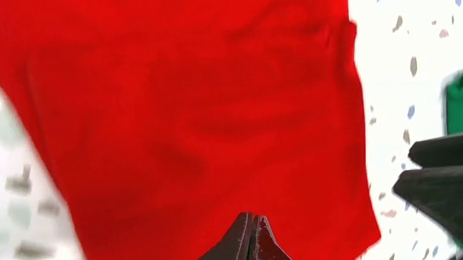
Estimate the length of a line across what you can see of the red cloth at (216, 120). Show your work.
Actual size ≈ 23.7 cm
Edges: (22, 122), (363, 119)
Size in the image = √((363 - 22)² + (122 - 119)²) = 341 px
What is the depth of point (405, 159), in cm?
34.9
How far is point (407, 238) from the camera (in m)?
0.379
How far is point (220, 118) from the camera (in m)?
0.210
